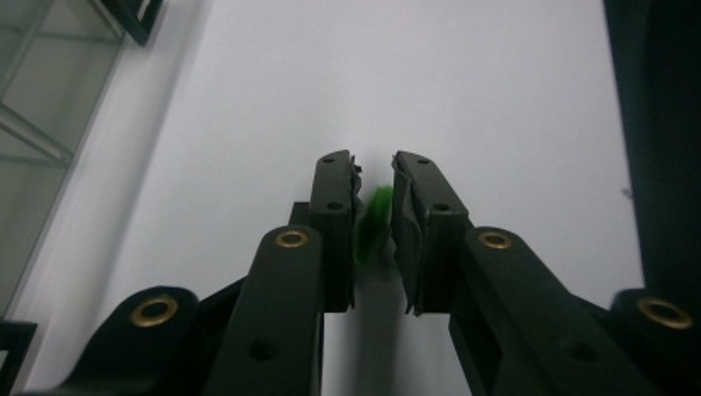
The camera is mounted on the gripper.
What distance separates the surface at column 362, row 342 from the surface at column 542, row 213 in mm?
68 mm
Roughly how far is the surface at column 545, row 17 from the surface at column 508, row 107 in the actual scene in mm?
47 mm
nearer the camera? the surface at column 508, row 107 or the surface at column 362, row 342
the surface at column 362, row 342
